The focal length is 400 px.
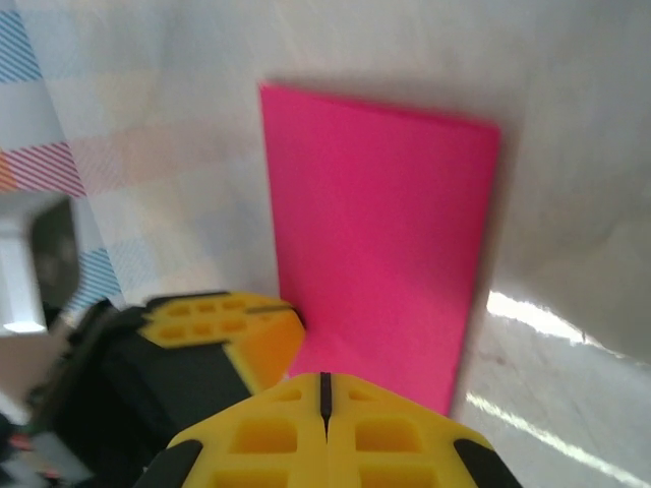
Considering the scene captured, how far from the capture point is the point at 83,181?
55.9 centimetres

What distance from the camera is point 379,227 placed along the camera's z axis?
12.1 cm

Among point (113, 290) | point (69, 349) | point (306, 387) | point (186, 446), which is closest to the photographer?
point (186, 446)

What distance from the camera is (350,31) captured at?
0.105 m

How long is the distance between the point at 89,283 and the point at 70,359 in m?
0.569

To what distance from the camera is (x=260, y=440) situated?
72mm

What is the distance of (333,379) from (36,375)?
0.469 ft

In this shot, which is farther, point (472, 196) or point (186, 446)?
point (472, 196)

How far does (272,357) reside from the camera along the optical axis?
16.3cm

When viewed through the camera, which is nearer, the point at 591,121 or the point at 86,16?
the point at 591,121

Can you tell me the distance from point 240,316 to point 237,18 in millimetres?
115

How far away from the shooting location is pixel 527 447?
0.107m

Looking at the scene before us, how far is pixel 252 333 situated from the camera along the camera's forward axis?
0.517 ft

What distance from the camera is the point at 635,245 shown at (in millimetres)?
72

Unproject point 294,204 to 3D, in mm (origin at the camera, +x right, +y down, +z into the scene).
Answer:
(-10, -16, 154)

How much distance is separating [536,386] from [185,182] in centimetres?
20.8

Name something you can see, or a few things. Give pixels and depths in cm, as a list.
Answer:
- paper (375,235): 12.3 cm

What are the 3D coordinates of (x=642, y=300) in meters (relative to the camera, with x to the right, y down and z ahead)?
(0.060, 0.010, 0.074)
